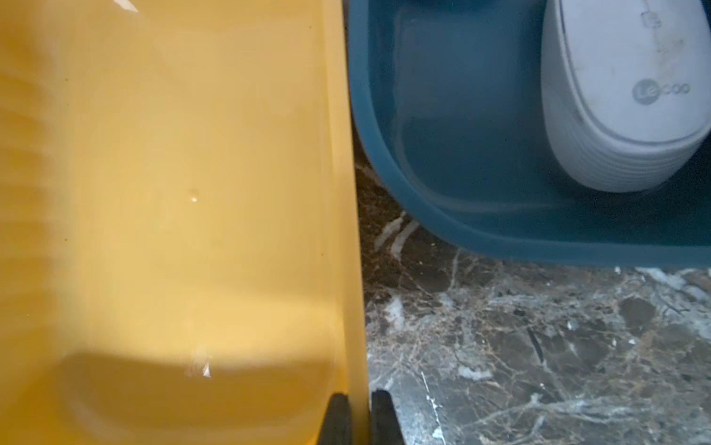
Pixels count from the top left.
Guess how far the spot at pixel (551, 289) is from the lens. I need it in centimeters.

The spot at pixel (551, 289) sits about 15 centimeters away.

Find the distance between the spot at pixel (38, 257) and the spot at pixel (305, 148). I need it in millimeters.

Approximately 135 millimeters.

